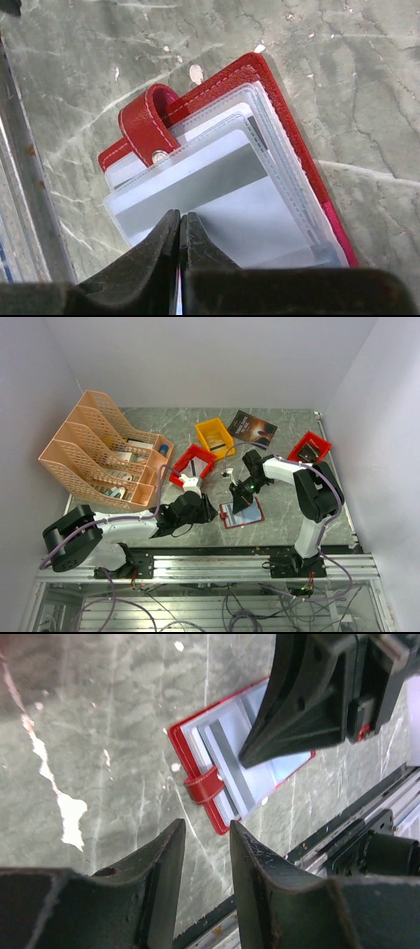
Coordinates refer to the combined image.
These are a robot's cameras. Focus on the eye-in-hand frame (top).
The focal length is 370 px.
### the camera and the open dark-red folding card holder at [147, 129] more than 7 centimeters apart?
yes

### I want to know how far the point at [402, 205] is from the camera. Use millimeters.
It's 117 millimeters away.

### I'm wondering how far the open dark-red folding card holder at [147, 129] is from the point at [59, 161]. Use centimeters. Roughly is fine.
10 centimeters

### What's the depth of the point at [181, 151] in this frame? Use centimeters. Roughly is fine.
Maybe 14 centimeters.

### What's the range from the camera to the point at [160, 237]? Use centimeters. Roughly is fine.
11 centimeters from the camera.

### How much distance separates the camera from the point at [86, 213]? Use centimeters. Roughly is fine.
I'd estimate 21 centimeters.

